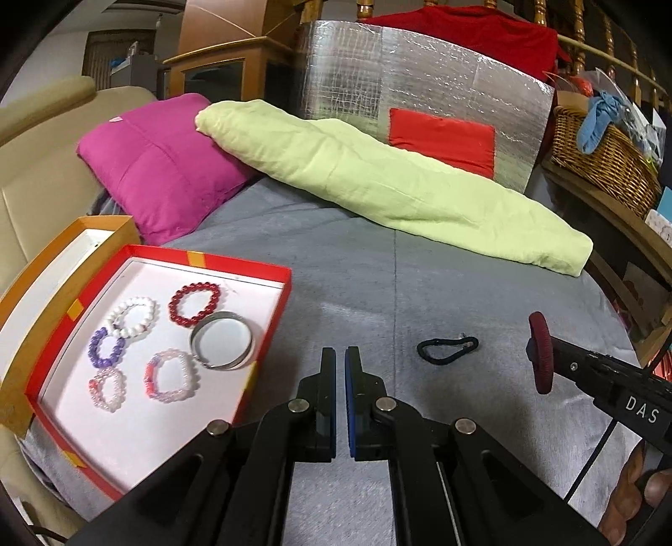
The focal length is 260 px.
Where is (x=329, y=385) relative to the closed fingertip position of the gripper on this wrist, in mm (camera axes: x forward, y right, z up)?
(-37, -2, -2)

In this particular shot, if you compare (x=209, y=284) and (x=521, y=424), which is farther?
(x=209, y=284)

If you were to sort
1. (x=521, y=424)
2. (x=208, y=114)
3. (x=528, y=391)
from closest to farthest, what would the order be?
(x=521, y=424)
(x=528, y=391)
(x=208, y=114)

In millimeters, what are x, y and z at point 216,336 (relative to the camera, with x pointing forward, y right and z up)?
(222, -112, -45)

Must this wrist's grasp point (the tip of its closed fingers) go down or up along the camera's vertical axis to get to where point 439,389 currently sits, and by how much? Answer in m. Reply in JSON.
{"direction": "down", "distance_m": 0.060}

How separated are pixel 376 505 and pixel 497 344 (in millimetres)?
223

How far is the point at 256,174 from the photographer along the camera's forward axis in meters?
0.474

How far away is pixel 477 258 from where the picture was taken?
402 millimetres

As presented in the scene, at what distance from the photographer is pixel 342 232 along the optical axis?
400 mm

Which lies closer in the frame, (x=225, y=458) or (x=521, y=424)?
(x=225, y=458)

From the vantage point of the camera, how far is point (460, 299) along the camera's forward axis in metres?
0.312

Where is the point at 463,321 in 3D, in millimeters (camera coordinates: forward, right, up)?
(280, 153, -41)

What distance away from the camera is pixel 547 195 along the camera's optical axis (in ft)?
2.651

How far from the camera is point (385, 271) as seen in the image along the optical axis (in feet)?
1.108

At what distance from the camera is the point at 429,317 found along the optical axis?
0.283 m

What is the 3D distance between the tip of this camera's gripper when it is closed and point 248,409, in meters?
0.103

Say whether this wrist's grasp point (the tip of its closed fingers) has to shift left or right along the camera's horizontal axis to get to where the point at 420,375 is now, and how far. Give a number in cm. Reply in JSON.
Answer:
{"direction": "right", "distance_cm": 8.0}

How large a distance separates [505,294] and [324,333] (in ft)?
0.939

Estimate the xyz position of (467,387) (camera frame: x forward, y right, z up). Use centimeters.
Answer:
(21.3, 12.8, -9.6)

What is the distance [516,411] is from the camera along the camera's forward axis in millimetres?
189

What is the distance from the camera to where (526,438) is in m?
0.164

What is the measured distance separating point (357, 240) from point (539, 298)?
1.085ft

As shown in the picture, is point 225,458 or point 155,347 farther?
point 155,347

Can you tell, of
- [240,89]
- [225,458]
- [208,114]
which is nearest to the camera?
[225,458]

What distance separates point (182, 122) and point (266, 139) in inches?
8.23

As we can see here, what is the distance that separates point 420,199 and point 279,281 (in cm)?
28.1

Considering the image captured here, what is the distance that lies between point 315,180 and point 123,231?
31.7cm
